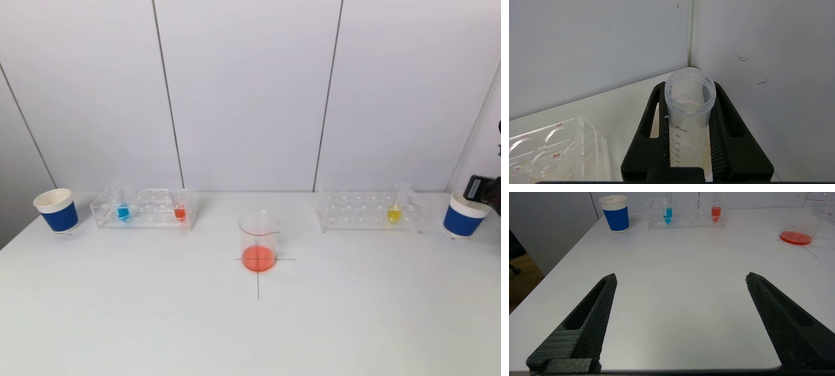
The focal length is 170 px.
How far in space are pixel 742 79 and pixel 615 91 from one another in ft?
0.71

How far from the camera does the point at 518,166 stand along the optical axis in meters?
0.18

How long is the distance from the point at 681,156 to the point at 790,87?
0.11 m

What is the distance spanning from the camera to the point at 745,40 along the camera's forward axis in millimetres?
178

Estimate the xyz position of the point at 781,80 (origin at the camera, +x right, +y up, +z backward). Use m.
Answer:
(0.099, 0.012, -0.150)

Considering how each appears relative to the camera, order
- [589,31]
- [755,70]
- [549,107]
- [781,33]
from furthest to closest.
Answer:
[549,107] > [589,31] > [755,70] > [781,33]

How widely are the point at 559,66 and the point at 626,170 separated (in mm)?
241

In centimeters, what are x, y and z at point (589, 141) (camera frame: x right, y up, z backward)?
(-10.9, -6.1, -21.5)

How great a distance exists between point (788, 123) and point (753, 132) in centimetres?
6.6

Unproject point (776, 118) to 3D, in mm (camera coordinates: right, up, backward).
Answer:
(108, -26, -173)

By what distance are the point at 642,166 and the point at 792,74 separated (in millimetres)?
140

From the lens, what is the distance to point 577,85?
0.28 m

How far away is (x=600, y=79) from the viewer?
28.8 cm

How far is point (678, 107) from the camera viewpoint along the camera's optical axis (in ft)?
0.33

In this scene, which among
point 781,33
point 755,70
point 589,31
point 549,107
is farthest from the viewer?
point 549,107

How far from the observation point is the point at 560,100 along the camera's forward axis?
0.947 ft

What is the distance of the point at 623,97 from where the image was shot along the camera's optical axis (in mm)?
294

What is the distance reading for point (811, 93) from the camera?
128 millimetres

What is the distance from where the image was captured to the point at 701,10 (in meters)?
0.24

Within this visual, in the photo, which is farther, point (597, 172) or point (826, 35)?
point (597, 172)

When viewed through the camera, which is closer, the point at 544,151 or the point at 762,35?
the point at 762,35

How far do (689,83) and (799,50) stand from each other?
0.293 ft

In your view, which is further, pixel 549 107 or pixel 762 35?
pixel 549 107
